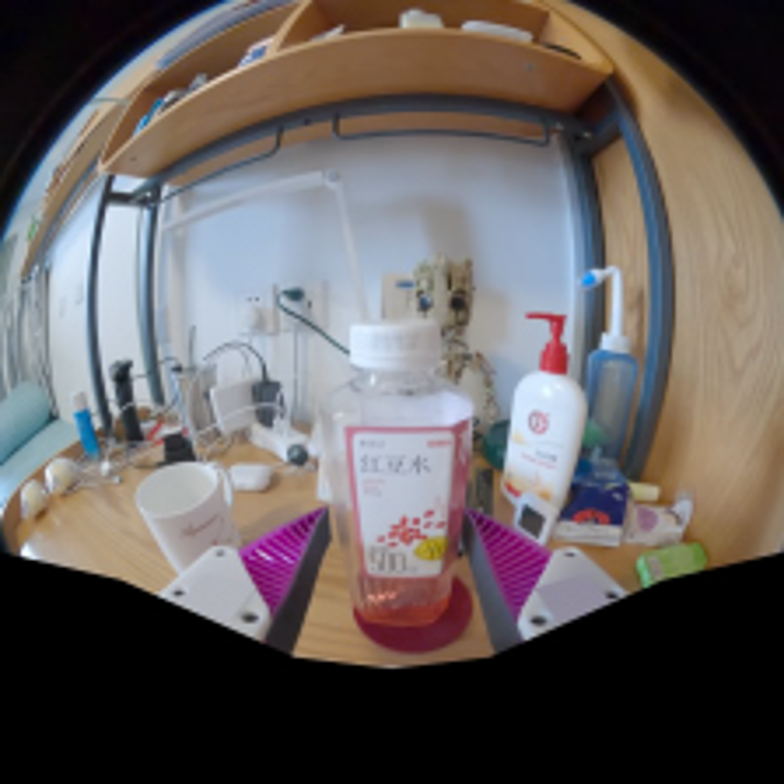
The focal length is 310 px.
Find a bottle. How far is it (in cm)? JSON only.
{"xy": [397, 439], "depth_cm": 11.6}
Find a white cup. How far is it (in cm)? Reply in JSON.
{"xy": [190, 509], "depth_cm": 15.4}
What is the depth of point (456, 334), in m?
0.318
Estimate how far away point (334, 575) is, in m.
0.211
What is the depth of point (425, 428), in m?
0.115
